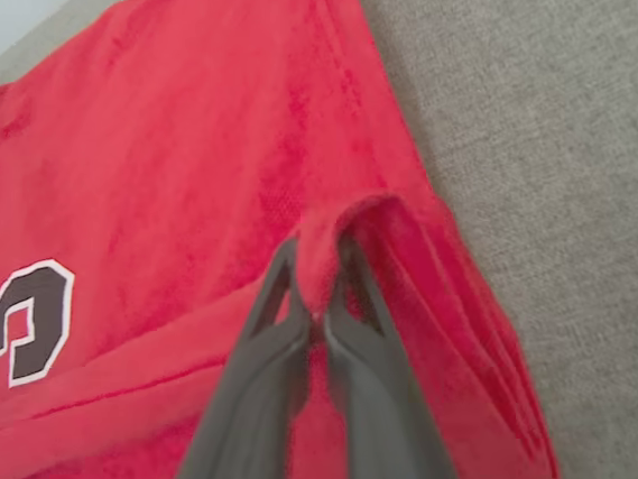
lens-to-surface at (541, 191) distance ... 0.129 m
estimated depth of the surface at (86, 226) ... 0.208 m
farther one between the surface at (592, 241) and the surface at (136, 160) ... the surface at (136, 160)
less depth (the surface at (133, 211) vs the surface at (469, 159)) ... the surface at (469, 159)
the surface at (561, 374) distance to camera ... 0.113 m
